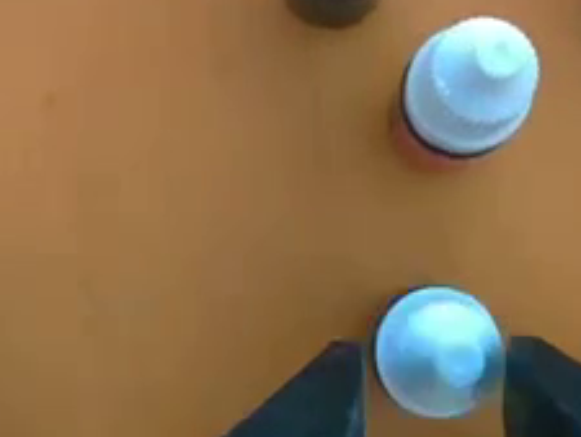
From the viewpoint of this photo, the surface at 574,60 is 14.8 cm away.
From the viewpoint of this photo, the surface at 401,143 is 14.2 cm away.
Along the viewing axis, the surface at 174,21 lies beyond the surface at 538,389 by 6.2 cm.
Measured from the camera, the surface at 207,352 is 14.7 cm away.
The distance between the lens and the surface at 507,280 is 14.7 cm.
